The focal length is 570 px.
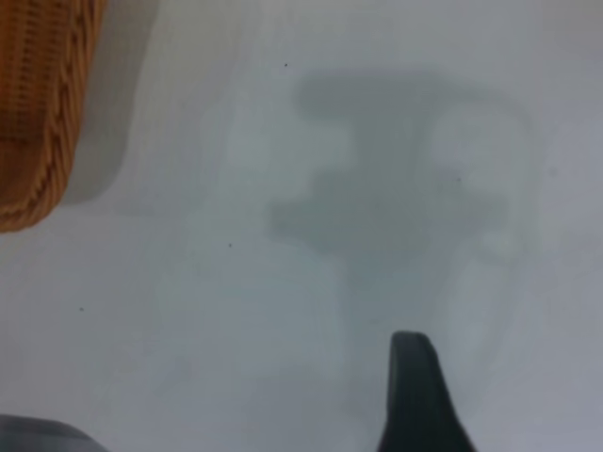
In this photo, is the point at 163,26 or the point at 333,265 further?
the point at 333,265

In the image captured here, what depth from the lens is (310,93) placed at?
373 millimetres

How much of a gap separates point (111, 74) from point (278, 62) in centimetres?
10.6

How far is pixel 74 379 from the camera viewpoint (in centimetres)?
40.1

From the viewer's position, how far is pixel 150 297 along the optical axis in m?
0.393

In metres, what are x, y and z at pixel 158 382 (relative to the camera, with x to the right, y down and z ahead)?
(-0.096, 0.107, 0.404)

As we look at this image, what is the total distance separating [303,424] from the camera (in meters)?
0.415

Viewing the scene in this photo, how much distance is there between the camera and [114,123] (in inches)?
14.60

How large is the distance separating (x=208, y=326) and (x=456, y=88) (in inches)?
9.08

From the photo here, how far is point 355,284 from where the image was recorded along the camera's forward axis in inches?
15.65

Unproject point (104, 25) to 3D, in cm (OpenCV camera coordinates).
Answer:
(-12.0, -12.8, 36.0)

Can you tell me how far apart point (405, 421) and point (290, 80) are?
308 mm

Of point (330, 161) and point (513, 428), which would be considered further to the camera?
point (513, 428)

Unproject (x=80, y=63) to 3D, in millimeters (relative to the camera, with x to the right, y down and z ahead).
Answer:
(-105, -82, 282)

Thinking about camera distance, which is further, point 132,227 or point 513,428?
point 513,428

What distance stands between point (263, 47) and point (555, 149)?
0.205m

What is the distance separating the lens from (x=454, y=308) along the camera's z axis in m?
0.404

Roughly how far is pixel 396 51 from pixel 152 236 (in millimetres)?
201

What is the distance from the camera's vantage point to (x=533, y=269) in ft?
1.316

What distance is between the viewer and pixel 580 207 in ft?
1.295

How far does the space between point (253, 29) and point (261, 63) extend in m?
0.021
